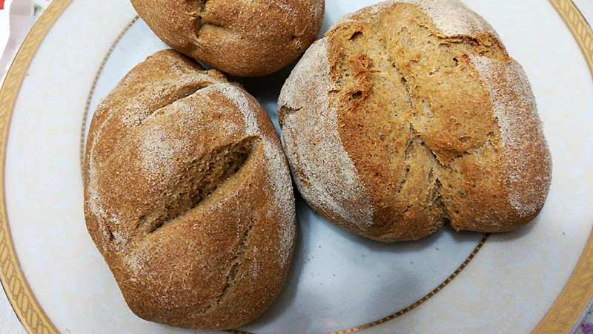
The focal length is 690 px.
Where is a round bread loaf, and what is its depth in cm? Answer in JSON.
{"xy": [188, 195], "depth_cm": 29.4}
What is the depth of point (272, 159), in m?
0.310
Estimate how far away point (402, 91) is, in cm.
29.7
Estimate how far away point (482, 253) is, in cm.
32.0
